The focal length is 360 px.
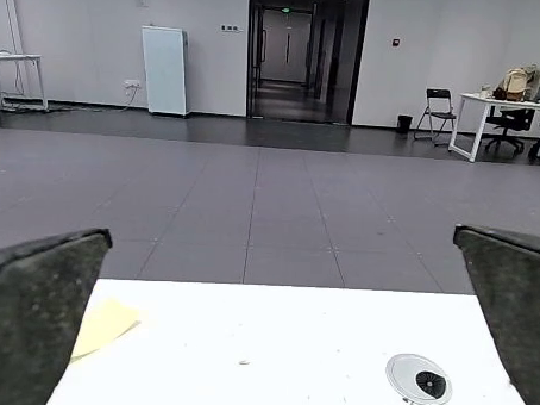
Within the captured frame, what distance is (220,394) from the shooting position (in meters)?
0.306

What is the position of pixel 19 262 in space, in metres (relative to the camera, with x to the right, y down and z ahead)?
(-0.045, 0.011, 0.069)

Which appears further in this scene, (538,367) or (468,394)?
(468,394)

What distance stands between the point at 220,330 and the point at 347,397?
0.480ft

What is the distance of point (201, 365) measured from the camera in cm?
33.5

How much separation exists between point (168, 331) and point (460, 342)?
313mm

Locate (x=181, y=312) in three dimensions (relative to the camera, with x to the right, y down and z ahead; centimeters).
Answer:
(-9.8, 12.2, 40.3)

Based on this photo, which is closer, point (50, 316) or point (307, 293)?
point (50, 316)

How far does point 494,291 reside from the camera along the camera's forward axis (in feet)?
0.248

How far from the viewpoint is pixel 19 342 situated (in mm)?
67

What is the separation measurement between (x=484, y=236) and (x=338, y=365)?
0.299 meters

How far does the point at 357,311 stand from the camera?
1.351ft

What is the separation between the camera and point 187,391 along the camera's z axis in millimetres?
310

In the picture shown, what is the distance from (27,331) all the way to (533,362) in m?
0.095

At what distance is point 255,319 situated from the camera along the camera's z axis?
0.394 metres

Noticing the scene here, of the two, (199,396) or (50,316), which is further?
(199,396)

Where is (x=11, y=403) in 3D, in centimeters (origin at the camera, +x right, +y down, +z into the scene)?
(-4.4, 3.5, 6.4)

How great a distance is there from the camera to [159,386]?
313mm

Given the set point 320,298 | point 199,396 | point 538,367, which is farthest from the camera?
point 320,298

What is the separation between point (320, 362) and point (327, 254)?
177.5 centimetres

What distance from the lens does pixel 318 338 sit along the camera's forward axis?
370mm

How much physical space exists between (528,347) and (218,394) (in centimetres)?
29.4

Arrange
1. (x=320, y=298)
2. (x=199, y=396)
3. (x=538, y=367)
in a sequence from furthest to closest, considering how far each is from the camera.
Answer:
(x=320, y=298) → (x=199, y=396) → (x=538, y=367)
